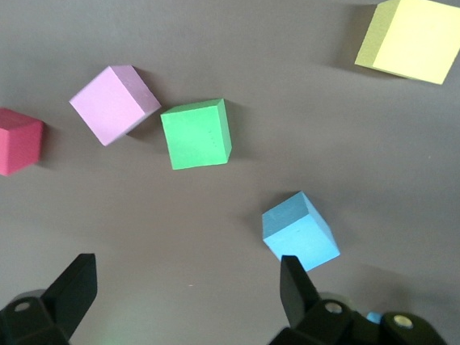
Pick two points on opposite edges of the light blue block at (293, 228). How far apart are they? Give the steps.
True size ≈ 8.0 cm
Edges: (279, 205), (315, 266)
Size in pixels = √((315 − 279)² + (266 − 205)²) = 71 px
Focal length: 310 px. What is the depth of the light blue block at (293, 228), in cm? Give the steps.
Depth = focal length × true size ÷ size in pixels = 310 × 8.0 ÷ 71 = 34.9 cm
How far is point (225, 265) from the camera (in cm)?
43.8
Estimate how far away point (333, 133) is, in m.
0.36
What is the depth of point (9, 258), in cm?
50.1
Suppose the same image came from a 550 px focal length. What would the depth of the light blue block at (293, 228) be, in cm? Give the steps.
Depth = focal length × true size ÷ size in pixels = 550 × 8.0 ÷ 71 = 62.0 cm
